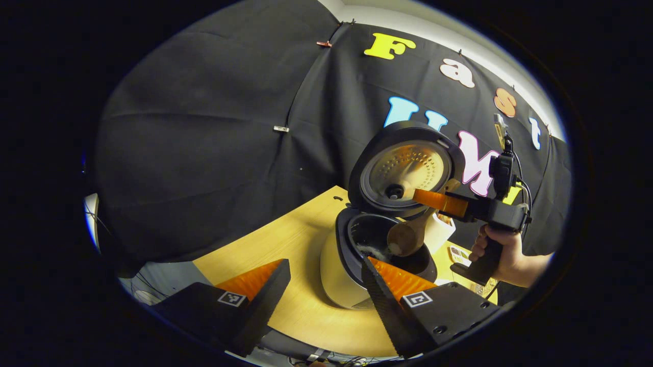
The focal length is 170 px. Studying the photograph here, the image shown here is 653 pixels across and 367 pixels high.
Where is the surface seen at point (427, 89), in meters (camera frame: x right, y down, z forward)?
(0.550, -0.611, 0.616)

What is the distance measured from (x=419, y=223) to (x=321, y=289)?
260mm

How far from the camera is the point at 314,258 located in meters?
0.37

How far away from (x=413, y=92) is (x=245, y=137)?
0.91 m

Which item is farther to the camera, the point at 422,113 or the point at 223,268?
the point at 422,113

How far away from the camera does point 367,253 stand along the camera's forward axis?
1.269 ft

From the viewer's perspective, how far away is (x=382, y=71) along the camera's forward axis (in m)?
0.68

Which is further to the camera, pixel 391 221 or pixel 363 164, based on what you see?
pixel 391 221

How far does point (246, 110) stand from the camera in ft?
1.87

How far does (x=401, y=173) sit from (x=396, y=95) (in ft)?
2.25

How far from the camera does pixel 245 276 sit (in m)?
0.10

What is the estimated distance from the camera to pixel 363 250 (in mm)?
391

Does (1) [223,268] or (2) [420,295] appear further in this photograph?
(1) [223,268]

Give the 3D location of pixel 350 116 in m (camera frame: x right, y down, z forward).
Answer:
(0.122, -0.431, 0.800)

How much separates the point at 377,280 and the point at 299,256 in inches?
11.73

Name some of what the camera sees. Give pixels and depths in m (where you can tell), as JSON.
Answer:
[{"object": "wooden table", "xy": [301, 244], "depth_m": 0.395}, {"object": "rice cooker", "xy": [339, 270], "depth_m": 0.230}, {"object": "wooden spoon", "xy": [406, 237]}]

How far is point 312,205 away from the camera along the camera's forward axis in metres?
0.61

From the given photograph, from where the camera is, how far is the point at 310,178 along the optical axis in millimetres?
947
